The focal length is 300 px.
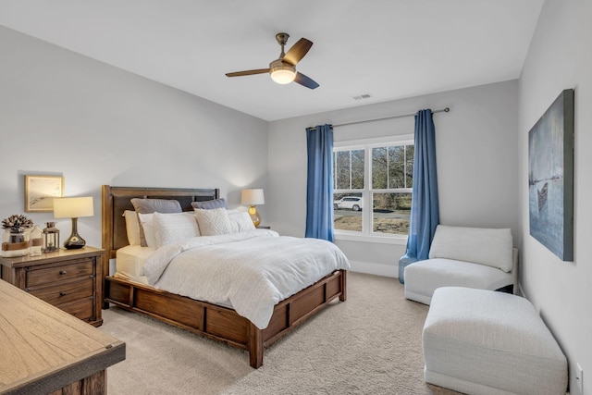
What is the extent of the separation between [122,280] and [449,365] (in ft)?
10.1

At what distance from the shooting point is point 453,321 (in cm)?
196

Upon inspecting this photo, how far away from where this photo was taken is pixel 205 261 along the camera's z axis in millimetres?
2613

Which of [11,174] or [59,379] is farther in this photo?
[11,174]

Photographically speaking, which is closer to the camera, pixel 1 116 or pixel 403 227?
pixel 1 116

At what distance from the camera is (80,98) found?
125 inches

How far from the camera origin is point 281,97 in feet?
14.8

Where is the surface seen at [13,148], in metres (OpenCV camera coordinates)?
(-2.55, -0.44, 2.72)

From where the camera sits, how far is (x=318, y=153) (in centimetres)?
518

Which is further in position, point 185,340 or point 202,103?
point 202,103

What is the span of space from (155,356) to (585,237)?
9.36 feet

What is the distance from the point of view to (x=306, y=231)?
5.29 meters

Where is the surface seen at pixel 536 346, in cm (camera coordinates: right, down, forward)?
(135, 84, 171)

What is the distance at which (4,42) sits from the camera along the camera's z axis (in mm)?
2660

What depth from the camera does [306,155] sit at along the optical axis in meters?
5.43

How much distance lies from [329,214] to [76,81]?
3.76 m

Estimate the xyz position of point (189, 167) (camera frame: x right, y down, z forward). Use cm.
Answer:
(-153, -42, 434)

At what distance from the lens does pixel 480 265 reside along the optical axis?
351cm

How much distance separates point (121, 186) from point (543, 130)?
4.06m

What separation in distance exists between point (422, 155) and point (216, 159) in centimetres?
308

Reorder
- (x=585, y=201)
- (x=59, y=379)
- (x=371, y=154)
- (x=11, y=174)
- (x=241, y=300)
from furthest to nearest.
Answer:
(x=371, y=154), (x=11, y=174), (x=241, y=300), (x=585, y=201), (x=59, y=379)

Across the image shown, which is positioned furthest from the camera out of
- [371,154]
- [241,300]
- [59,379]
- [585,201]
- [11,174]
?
[371,154]

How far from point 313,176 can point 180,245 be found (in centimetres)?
285
